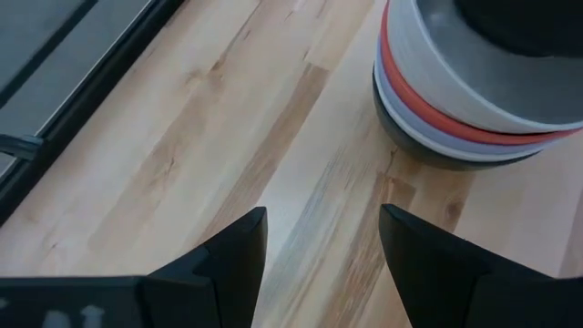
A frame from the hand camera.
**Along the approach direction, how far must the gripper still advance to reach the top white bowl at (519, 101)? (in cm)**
5.6 centimetres

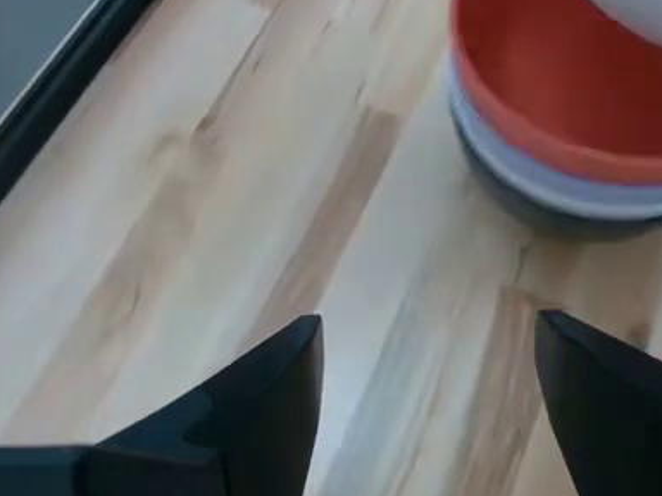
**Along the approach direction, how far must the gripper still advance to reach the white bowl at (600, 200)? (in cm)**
13.5 centimetres

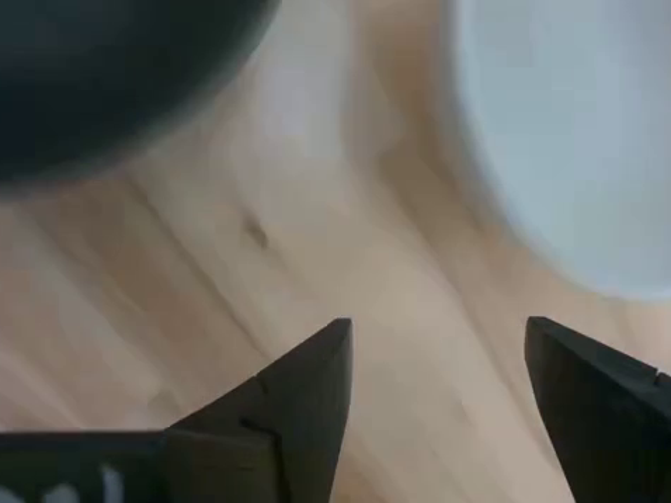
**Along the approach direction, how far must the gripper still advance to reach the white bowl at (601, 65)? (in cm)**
12.2 centimetres

